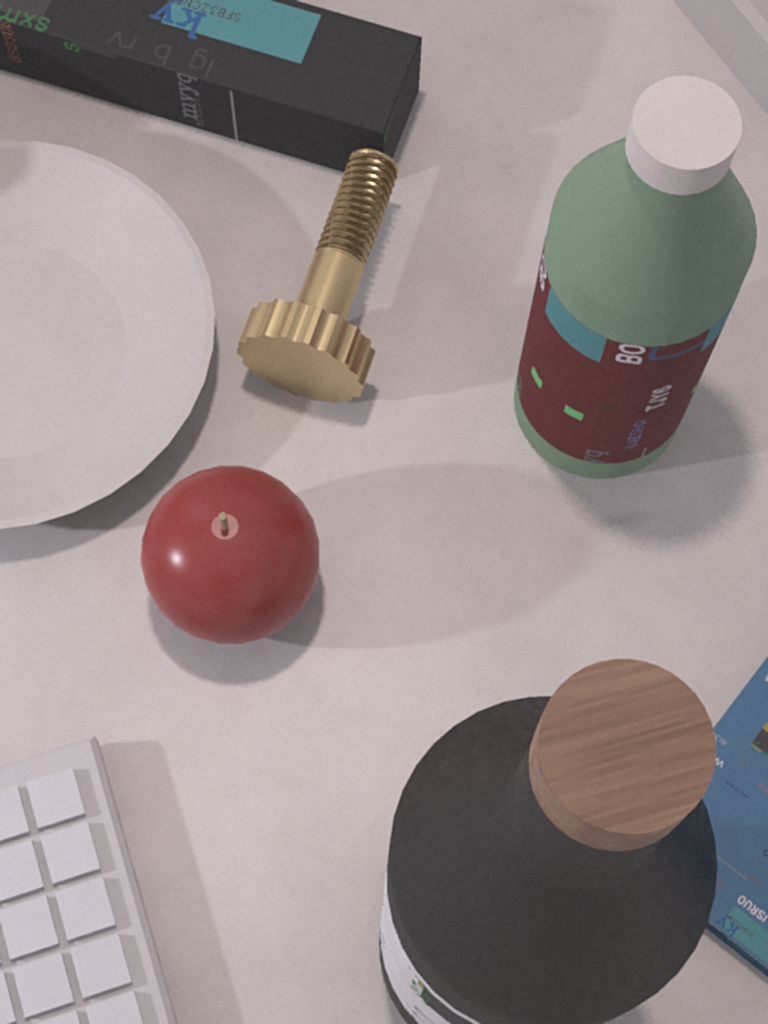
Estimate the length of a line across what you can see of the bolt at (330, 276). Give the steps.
True size: about 9.7 cm
Edges: (290, 393), (375, 150)
Apparent size = sqrt((375 - 290)^2 + (393 - 150)^2) = 257 px
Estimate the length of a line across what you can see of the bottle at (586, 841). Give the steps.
True size: about 7.4 cm
Edges: (390, 841), (714, 841)
Apparent size = 714 - 390 = 324 px
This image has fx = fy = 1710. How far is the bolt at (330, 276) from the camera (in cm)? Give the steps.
Distance = focal length * true size / apparent size = 1710 * 9.7 / 257 = 64.5 cm
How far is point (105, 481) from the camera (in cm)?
60.3
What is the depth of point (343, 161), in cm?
66.4
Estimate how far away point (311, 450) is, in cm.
63.1
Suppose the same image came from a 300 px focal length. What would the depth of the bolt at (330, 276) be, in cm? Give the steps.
Distance = focal length * true size / apparent size = 300 * 9.7 / 257 = 11.3 cm
